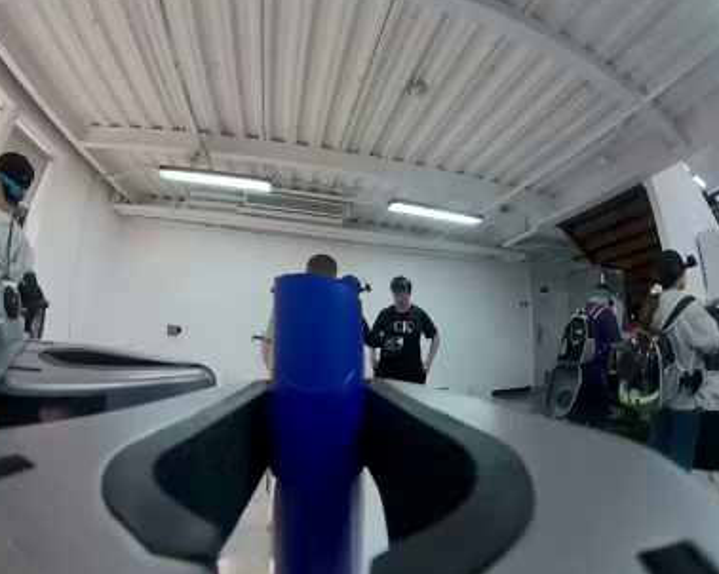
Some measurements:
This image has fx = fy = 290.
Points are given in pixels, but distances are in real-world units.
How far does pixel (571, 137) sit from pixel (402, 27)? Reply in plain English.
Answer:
They're about 6.1 ft apart.
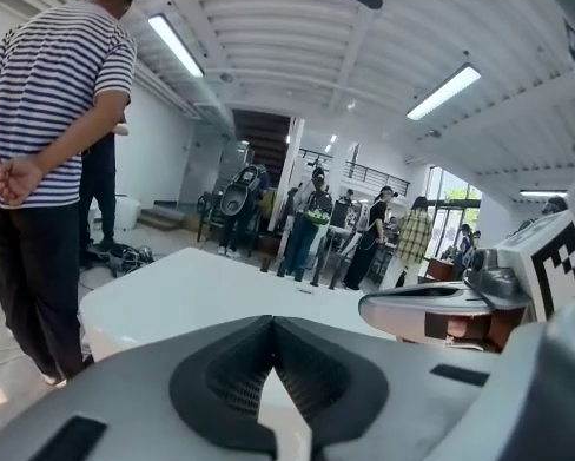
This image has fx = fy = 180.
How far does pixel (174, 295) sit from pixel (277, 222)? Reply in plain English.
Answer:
They're about 9.6 ft apart.
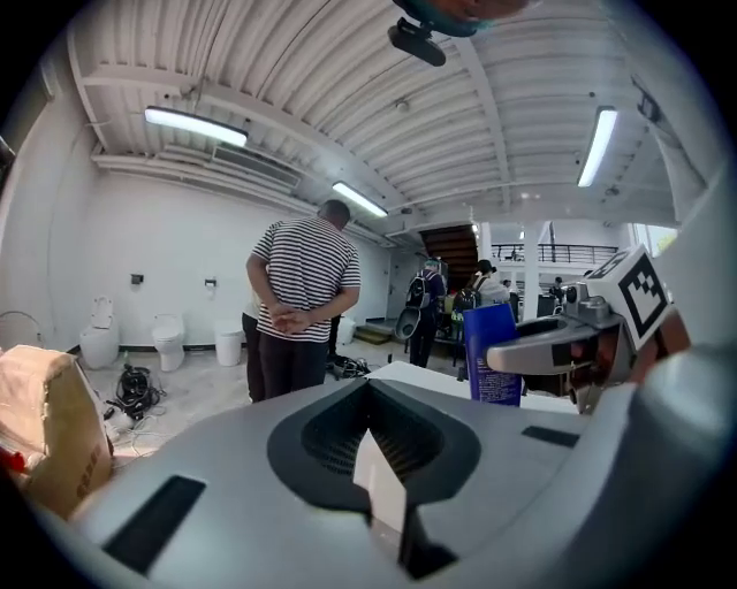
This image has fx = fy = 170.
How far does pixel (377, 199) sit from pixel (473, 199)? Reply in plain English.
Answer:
They're about 5.7 ft apart.
